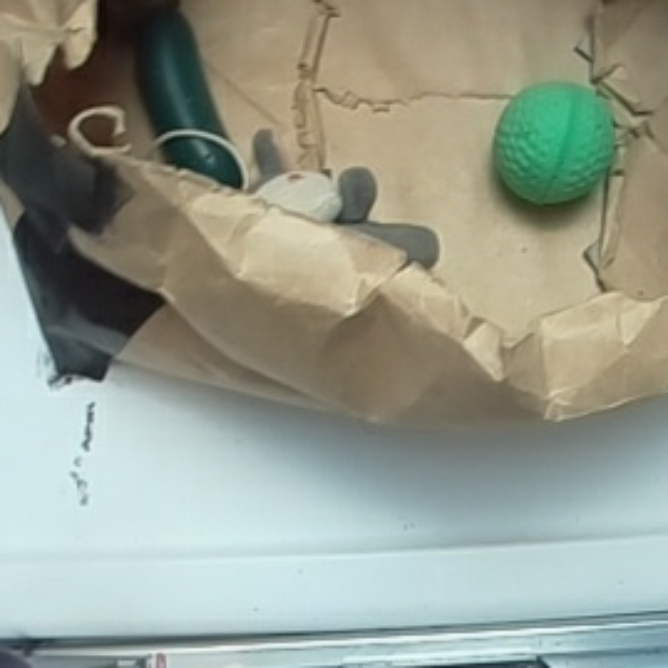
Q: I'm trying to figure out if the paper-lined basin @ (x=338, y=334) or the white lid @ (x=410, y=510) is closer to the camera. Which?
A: paper-lined basin
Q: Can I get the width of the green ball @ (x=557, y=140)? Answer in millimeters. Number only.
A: 40
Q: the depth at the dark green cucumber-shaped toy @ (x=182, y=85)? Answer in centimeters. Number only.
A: 29.4
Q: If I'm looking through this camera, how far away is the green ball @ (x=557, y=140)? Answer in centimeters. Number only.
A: 26.5
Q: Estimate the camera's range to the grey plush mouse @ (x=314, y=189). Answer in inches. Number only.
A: 10.4
